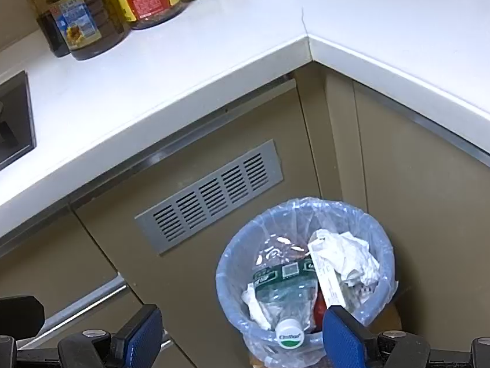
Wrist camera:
If the gripper were lined up over the crushed plastic bottle near x=283, y=268 but meant to reach the grey vent grille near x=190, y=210, which way should it shift in the image, right or left?
Options: right | left
Answer: left
Would a coin placed midway between the crushed plastic bottle near x=283, y=268 and the grey vent grille be on the right of the grey vent grille in the photo?
Options: yes | no
Answer: yes
If you crop this photo from the top edge downward, is the grey vent grille the last of the two to be cut away, compared with the crushed plastic bottle near x=283, y=268?
Options: no | yes
Answer: no
